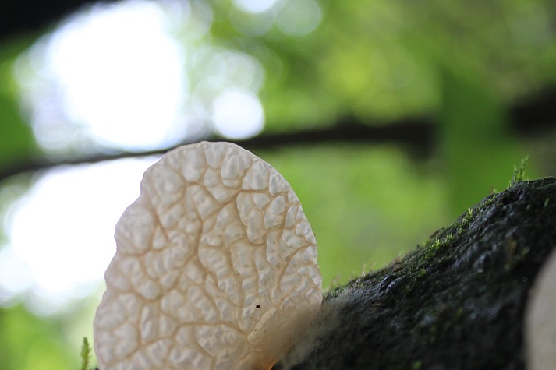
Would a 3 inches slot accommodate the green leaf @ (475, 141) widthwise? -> Yes.
